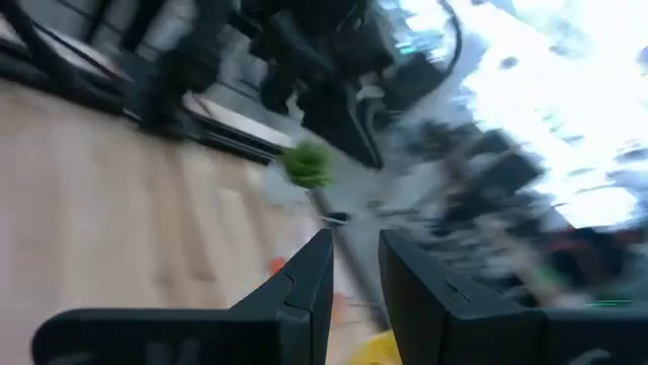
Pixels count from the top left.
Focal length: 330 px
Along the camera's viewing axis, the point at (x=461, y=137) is 2.70 m out.
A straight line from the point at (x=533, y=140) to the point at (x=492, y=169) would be 0.37 m long.
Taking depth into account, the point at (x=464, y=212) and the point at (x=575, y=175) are 0.81 m apart.
